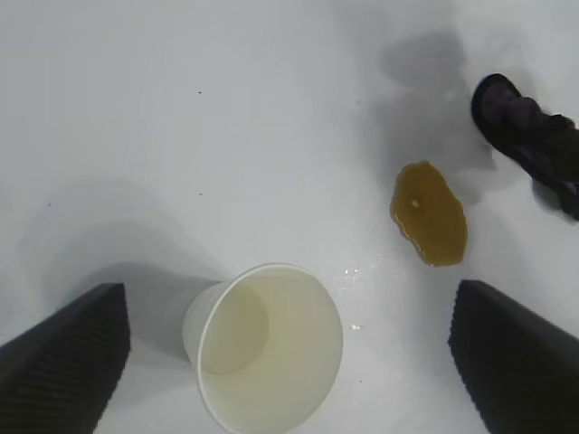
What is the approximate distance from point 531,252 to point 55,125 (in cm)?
36.0

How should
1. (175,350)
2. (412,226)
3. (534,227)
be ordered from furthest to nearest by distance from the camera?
(534,227) → (412,226) → (175,350)

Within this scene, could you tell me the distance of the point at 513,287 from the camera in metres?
0.376

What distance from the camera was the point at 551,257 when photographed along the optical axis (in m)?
0.397

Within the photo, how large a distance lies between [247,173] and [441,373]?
201 millimetres

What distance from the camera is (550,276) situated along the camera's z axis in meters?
0.394

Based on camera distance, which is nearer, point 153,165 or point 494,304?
point 494,304

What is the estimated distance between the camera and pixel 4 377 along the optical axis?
0.076m

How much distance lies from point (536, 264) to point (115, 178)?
13.09 inches

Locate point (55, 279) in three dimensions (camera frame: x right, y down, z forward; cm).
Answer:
(-12.3, 3.9, 24.2)

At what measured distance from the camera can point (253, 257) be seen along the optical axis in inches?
11.39

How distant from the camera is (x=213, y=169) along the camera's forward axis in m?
0.285

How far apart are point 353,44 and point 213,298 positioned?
0.697 feet

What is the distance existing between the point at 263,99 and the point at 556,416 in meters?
0.256

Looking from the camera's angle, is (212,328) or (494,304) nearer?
(494,304)

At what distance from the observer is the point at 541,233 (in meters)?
0.396

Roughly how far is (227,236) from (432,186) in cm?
16.4

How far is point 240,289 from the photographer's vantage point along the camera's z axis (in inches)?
11.05

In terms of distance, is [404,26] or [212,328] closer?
[212,328]

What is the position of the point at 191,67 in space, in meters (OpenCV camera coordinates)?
(-0.064, -0.084, 0.287)

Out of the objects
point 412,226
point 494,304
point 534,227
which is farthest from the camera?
point 534,227

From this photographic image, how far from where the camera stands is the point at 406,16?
36.5 cm

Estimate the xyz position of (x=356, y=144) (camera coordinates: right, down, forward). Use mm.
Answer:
(44, -43, 332)
